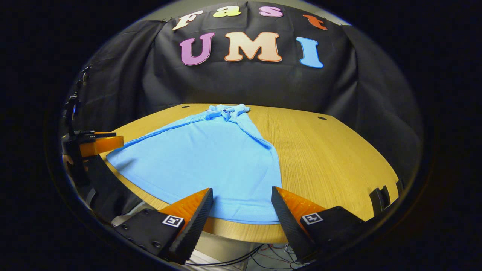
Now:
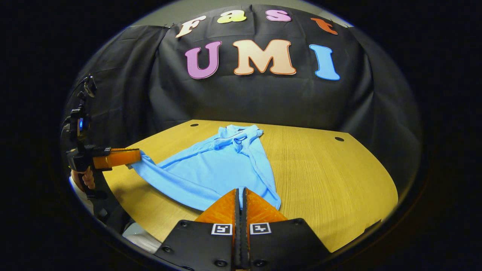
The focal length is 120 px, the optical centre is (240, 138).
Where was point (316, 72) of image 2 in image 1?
[301, 60]
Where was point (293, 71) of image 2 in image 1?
[279, 59]
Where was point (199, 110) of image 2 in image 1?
[190, 94]
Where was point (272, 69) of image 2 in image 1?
[259, 56]
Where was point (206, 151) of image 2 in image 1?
[198, 121]
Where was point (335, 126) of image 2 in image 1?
[319, 109]
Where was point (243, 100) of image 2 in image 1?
[232, 84]
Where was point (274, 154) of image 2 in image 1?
[259, 123]
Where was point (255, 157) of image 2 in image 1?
[242, 123]
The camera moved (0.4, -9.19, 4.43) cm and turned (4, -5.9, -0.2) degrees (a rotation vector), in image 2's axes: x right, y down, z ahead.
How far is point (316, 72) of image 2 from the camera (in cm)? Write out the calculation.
Match in image 1: (301, 60)
Lens distortion: too large to triangulate
Estimated depth ≈ 48.1 cm
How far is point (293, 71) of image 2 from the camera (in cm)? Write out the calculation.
Match in image 1: (279, 59)
Lens distortion: too large to triangulate
Estimated depth ≈ 52.5 cm
